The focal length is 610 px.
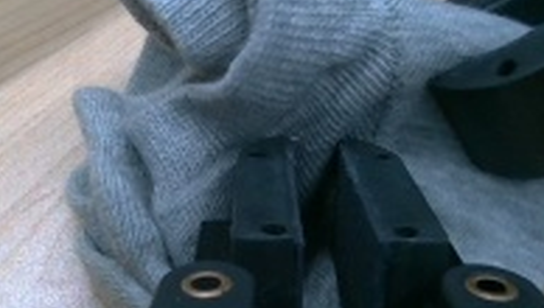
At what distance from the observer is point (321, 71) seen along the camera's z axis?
0.085 m

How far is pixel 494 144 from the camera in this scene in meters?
0.094

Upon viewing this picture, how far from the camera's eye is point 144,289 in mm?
94

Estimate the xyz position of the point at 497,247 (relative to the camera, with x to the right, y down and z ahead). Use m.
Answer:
(0.035, 0.015, 0.096)

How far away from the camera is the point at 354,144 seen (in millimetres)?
89

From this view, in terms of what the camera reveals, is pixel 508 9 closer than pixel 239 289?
No

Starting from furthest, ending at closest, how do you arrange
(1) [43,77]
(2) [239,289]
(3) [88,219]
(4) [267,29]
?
(1) [43,77]
(3) [88,219]
(4) [267,29]
(2) [239,289]

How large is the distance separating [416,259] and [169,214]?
1.54 inches

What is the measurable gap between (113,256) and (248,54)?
0.138ft

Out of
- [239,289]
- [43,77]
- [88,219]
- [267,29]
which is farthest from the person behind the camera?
[43,77]

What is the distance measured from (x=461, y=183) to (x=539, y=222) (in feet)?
0.060

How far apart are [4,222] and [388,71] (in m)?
0.078

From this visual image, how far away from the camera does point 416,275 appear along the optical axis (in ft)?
0.222

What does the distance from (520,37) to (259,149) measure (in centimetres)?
4.2

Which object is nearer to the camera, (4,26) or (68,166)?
(68,166)

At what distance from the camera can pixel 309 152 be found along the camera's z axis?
0.092 m

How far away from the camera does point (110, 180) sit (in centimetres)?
9.3

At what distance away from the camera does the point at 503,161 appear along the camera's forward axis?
0.314ft

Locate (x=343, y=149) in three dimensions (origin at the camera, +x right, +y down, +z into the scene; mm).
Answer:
(10, -1, 88)

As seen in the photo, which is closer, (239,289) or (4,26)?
(239,289)

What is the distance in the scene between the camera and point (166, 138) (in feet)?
0.302

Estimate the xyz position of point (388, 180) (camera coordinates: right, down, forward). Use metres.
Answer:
(0.015, 0.003, 0.079)
